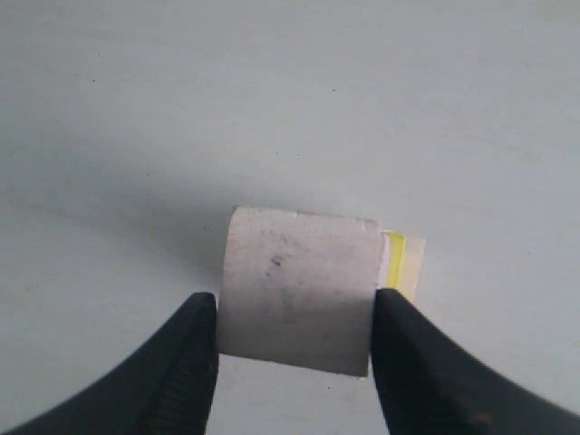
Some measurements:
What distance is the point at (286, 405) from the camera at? About 335 millimeters.
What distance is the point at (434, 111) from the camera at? About 346 millimeters.
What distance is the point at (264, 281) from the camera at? About 115 millimeters.
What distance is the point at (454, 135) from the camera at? About 339 millimeters.
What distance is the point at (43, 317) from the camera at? About 409 millimeters.
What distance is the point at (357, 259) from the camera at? About 111 millimeters.
